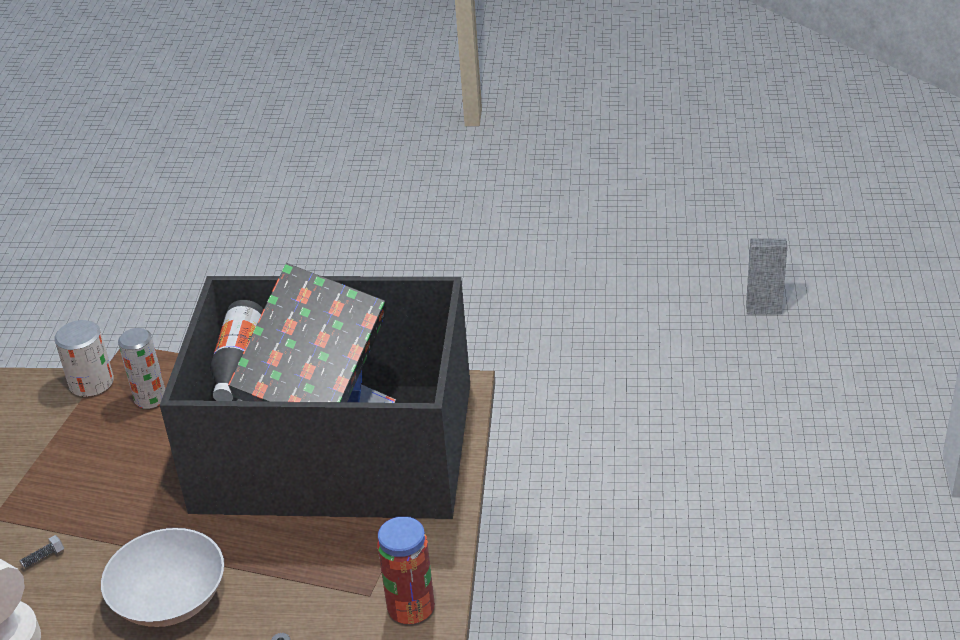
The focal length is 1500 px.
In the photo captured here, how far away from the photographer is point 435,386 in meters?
2.440

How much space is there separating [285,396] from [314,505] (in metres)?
0.183

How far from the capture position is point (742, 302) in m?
3.750

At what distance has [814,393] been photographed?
11.398ft

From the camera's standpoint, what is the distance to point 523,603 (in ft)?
9.973

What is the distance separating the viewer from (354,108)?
4.595 metres

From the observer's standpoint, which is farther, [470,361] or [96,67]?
[96,67]

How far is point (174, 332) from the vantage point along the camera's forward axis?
379.2 centimetres

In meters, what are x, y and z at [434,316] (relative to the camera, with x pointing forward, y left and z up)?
(2.347, 0.071, 0.005)

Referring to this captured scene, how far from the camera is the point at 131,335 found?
2.380m

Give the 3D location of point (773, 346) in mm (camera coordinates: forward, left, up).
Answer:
(3612, -705, -64)

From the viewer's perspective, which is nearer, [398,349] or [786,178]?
[398,349]

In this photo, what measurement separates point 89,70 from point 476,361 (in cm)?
199.3

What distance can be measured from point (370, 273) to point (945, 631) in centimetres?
172.5

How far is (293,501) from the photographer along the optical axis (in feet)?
7.274

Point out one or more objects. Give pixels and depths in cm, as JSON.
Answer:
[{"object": "can", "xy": [142, 367], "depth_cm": 238.4}, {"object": "bottle", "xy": [233, 344], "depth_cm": 225.5}]

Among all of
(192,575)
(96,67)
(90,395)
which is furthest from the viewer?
(96,67)

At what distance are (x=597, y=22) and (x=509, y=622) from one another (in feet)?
8.240
